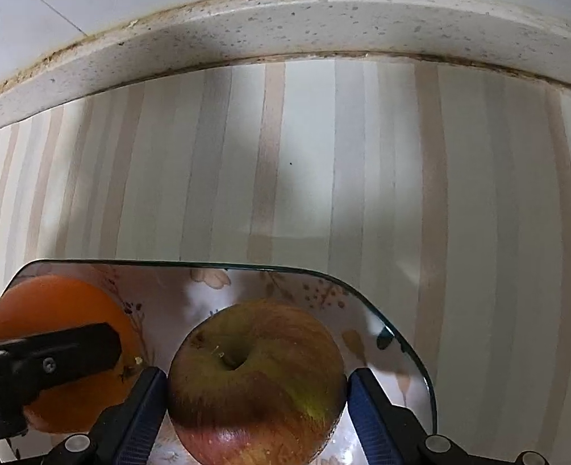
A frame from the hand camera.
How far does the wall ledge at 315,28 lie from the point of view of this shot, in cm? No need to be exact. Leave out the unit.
16
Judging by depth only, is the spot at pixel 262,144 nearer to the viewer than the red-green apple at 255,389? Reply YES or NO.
NO
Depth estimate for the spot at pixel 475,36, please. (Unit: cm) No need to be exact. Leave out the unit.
15
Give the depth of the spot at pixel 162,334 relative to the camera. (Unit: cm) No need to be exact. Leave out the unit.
16
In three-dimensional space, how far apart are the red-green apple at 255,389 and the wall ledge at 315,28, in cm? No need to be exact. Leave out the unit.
17
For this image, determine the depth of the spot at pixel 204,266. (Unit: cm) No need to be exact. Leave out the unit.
14
